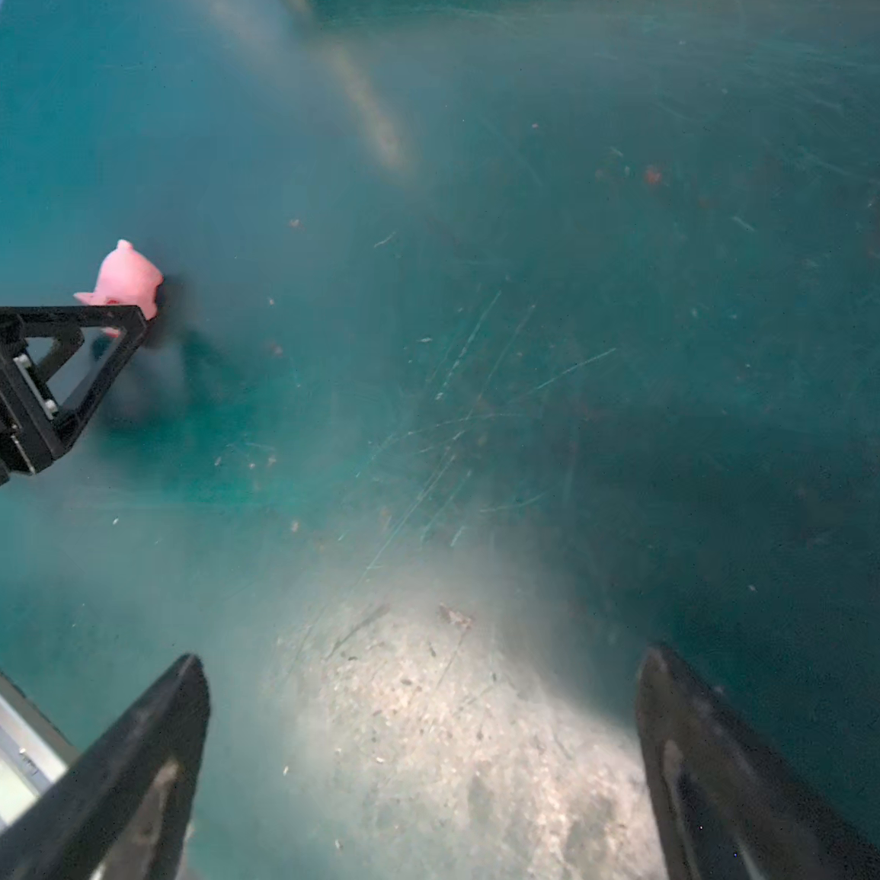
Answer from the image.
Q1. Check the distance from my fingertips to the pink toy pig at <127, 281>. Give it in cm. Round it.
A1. 26

